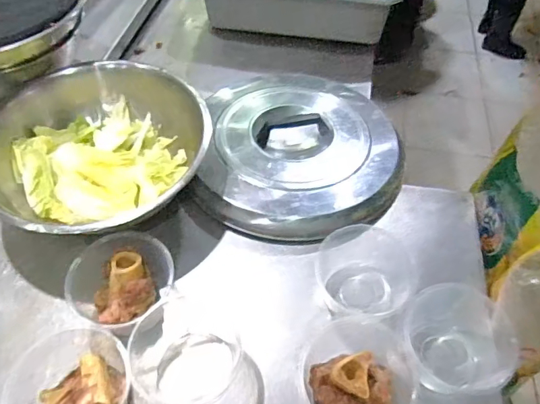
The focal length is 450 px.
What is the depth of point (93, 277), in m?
0.632
